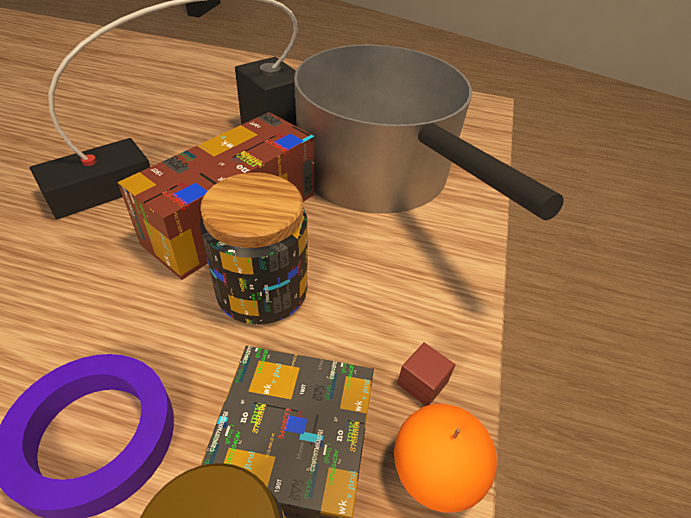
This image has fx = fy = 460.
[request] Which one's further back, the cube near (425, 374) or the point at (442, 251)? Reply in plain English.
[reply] The farther one is the point at (442, 251).
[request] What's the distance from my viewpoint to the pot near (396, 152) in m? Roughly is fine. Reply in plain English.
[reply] 0.47 metres.
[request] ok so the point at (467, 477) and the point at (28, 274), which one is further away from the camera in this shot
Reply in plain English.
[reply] The point at (28, 274) is further.
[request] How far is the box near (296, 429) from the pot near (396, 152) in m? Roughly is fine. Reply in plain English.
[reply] It's about 0.29 metres.
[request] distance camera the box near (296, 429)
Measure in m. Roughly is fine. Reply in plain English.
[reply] Somewhere near 0.33 metres.
